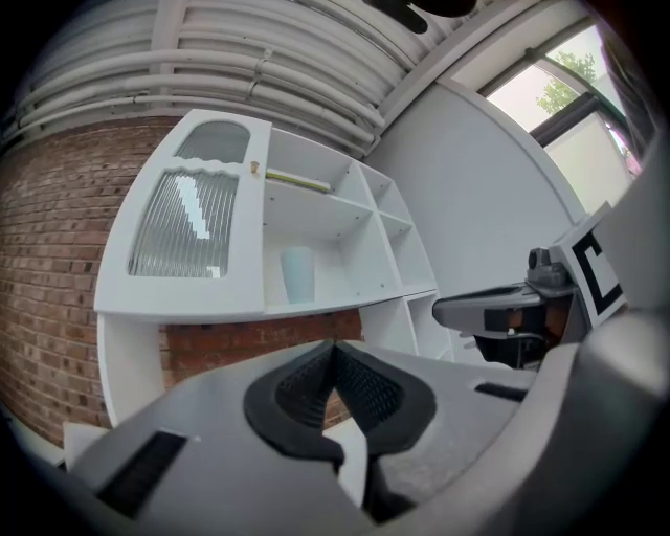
Which sits closer to the camera, the cup or the point at 260,305, in this frame? Format: JSON
Answer:
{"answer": "point at 260,305"}
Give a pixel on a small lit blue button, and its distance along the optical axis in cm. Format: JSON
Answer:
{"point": null, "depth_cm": null}
